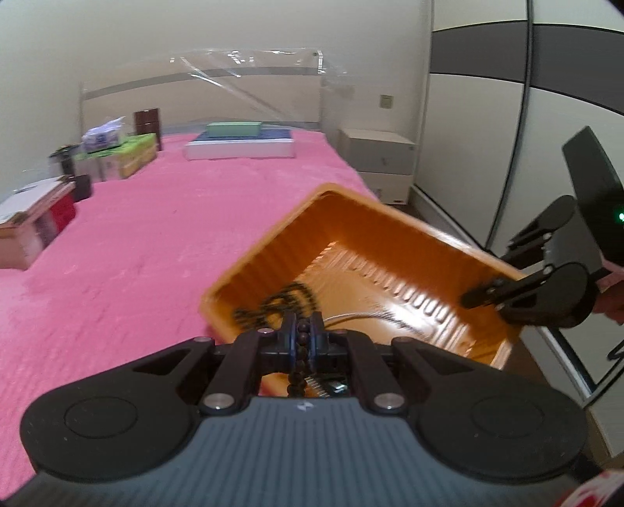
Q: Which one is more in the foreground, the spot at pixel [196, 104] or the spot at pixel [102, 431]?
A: The spot at pixel [102, 431].
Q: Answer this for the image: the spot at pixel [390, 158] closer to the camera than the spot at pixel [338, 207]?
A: No.
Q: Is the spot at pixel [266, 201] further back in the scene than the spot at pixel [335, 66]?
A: No.
